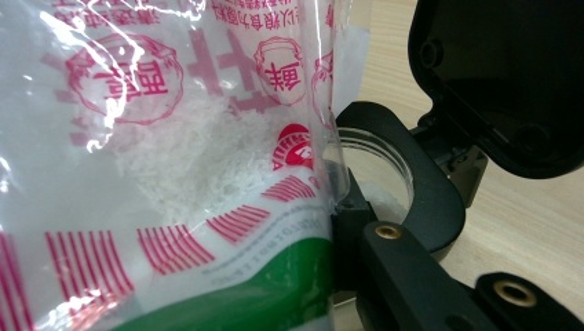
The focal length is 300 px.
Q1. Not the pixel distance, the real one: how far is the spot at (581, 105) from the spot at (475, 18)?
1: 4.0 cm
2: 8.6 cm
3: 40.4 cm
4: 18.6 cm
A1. 1

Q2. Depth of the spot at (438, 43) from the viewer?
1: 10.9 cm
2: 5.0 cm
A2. 1

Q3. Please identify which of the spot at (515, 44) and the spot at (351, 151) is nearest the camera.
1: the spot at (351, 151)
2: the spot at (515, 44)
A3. 2

